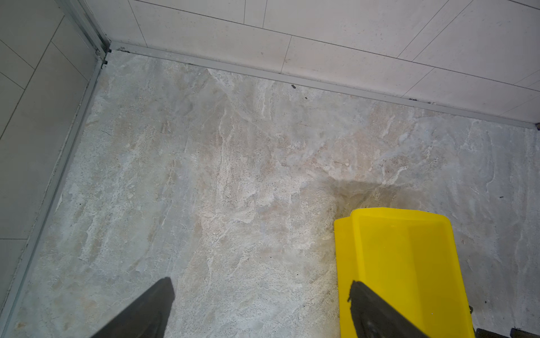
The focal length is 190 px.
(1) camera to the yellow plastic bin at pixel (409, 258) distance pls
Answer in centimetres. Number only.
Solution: 36.3
